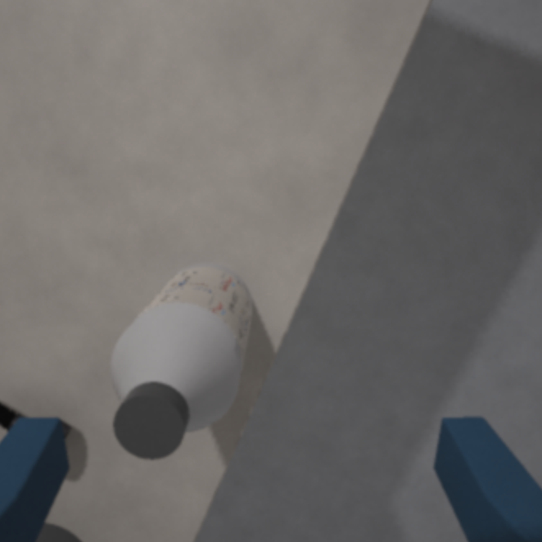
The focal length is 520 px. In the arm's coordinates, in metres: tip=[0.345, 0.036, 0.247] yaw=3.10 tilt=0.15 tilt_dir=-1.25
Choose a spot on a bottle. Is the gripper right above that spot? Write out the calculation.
Bottle: at (180, 361)
Where the gripper would land: (271, 246)
Error right in the image ≈ -0.039 m
Error up in the image ≈ -0.029 m
Image right, in the arm's axes = (cos(yaw), sin(yaw)) = (cos(3.10), sin(3.10)) = (-0.999, 0.042)
Image up, in the arm's axes = (-sin(yaw), cos(yaw)) = (-0.042, -0.999)
Move = error right · image right + error up · image up = -0.039 · (-0.999, 0.042) + (-0.029) · (-0.042, -0.999) = (0.040, 0.027) m
New position = tip + move = (0.345, 0.036) + (0.040, 0.027) = (0.385, 0.063) m
Length of the move = √(0.040² + 0.027²) = 0.048 m
Lined up (within 0.02 m)? 0.048 ≥ 0.02, so no
